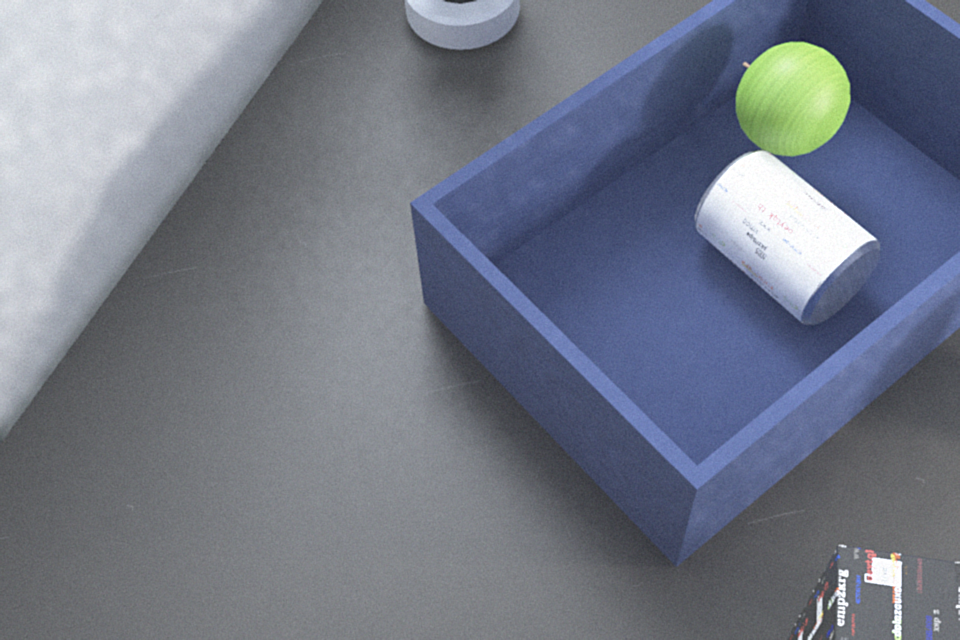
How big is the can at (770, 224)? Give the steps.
True size ≈ 12.4 cm
Edges: (715, 180), (855, 293)
Apparent size = sqrt((855 - 715)^2 + (293 - 180)^2) = 180 px
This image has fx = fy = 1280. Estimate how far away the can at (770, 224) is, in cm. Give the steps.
Depth = focal length * true size / apparent size = 1280 * 12.4 / 180 = 88.2 cm
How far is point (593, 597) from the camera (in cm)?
80.0
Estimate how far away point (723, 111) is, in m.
0.997
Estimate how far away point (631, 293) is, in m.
0.913
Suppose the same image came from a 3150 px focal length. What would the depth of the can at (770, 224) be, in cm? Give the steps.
Depth = focal length * true size / apparent size = 3150 * 12.4 / 180 = 217.0 cm
